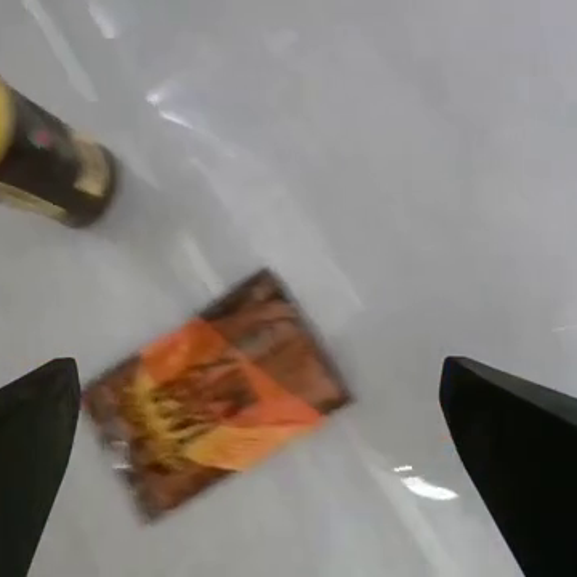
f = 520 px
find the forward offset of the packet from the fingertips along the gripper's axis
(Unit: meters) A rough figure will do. Around 0.13 meters.
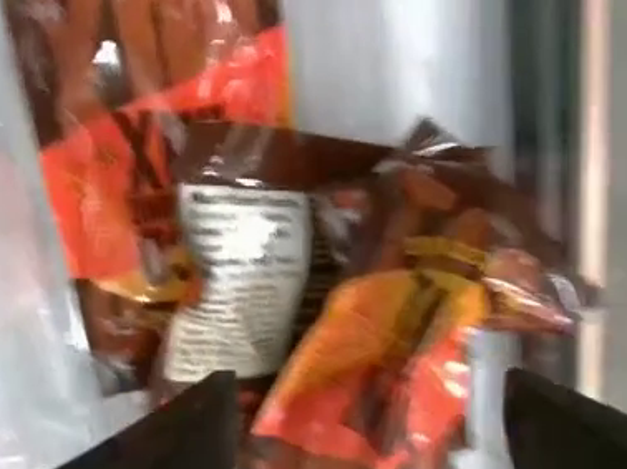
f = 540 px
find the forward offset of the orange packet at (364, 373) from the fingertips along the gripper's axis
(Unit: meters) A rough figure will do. Around 0.04 meters.
